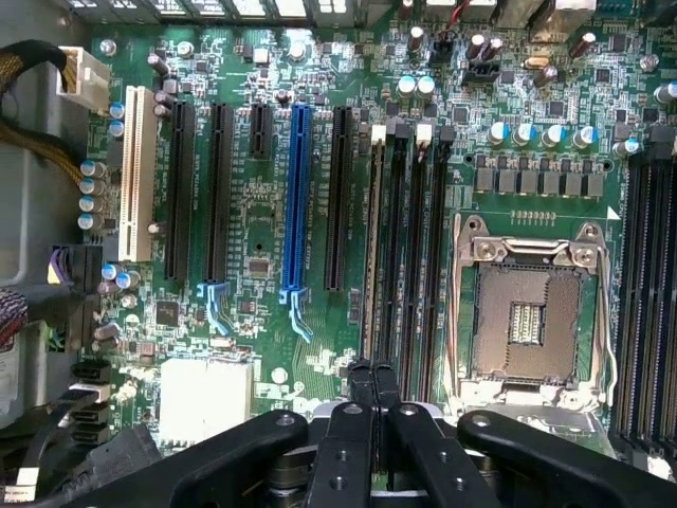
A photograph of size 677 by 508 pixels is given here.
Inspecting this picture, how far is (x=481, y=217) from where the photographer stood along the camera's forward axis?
0.204 metres

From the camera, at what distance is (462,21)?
20.1cm

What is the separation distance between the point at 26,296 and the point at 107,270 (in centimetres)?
6.1

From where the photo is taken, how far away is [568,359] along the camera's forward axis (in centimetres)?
20.0

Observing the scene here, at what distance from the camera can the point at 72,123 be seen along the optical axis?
0.695 ft

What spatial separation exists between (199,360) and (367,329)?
88mm

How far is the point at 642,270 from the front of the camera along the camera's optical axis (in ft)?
0.648

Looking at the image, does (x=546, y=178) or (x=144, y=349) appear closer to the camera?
(x=546, y=178)

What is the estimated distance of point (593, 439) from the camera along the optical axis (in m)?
0.198

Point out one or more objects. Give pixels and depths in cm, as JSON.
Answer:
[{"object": "empty processor socket", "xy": [527, 316], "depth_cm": 20.2}]

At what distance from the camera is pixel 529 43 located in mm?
200

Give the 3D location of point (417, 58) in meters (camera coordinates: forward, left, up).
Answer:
(0.205, -0.039, 0.099)

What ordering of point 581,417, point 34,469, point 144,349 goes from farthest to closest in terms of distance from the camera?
point 144,349 → point 581,417 → point 34,469

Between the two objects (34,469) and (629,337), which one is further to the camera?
(629,337)

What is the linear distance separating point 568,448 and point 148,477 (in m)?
0.087

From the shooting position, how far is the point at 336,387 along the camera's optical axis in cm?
21.1

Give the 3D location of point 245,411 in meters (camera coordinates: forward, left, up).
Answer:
(0.210, 0.046, -0.077)

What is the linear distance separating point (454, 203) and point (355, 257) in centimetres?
5.5
